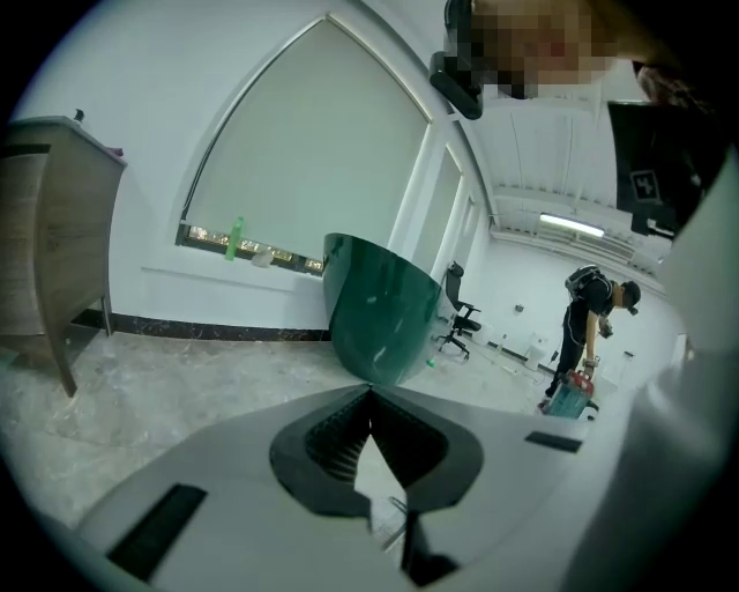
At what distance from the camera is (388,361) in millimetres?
840

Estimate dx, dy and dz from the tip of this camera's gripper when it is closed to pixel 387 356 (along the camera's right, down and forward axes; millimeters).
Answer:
(84, 230, 713)

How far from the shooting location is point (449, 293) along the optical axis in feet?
7.537

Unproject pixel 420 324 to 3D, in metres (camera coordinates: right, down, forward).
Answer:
(0.233, 0.116, 0.756)

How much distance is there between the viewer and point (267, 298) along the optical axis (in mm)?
917

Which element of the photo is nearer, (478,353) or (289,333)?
(289,333)

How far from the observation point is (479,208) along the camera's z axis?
9.224 ft

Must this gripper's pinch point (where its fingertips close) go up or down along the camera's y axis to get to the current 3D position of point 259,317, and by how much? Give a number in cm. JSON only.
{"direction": "down", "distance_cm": 5.7}

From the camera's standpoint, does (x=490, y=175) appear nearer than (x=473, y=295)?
Yes

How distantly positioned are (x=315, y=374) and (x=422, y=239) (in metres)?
1.862

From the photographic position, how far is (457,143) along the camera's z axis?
5.794ft

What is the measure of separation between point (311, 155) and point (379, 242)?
3.036 ft

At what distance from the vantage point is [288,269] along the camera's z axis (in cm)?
118.0

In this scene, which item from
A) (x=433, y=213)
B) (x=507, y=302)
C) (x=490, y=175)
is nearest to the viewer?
(x=433, y=213)

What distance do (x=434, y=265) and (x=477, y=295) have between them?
2286mm

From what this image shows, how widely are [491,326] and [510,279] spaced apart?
4.436 ft

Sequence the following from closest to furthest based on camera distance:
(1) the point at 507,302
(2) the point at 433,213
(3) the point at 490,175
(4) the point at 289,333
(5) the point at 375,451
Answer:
(5) the point at 375,451
(4) the point at 289,333
(2) the point at 433,213
(3) the point at 490,175
(1) the point at 507,302

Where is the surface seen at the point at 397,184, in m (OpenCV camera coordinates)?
(0.286, -1.109, 1.519)

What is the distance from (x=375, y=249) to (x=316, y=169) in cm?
89.2

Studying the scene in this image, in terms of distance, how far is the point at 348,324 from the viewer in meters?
0.799

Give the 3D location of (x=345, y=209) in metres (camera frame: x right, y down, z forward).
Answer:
(-0.174, -0.685, 1.266)

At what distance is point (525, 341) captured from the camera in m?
3.118

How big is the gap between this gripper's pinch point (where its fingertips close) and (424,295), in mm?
603

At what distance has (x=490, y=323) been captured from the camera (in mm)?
3656

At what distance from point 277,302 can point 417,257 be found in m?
1.686

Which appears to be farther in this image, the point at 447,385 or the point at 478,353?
the point at 478,353

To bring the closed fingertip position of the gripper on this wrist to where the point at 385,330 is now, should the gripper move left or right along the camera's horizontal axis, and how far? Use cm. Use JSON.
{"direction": "right", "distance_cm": 6.4}
